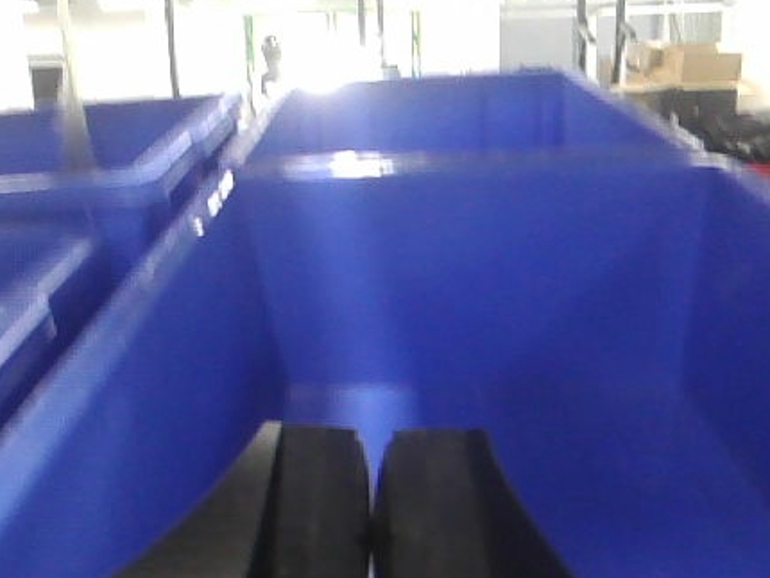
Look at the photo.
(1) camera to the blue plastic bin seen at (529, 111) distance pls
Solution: approximately 1039 millimetres
